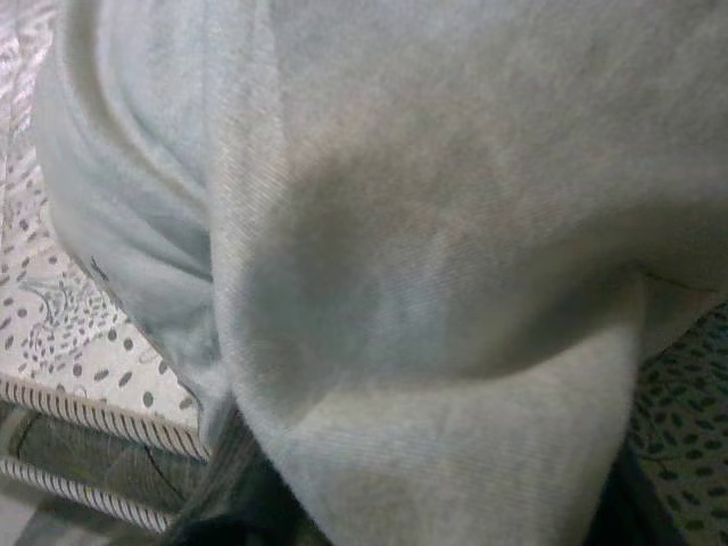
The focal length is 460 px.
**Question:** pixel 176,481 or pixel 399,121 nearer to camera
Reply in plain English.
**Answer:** pixel 399,121

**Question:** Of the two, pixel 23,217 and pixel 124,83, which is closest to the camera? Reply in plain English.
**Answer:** It looks like pixel 124,83 is nearer.

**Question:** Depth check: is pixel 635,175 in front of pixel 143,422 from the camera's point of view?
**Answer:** yes

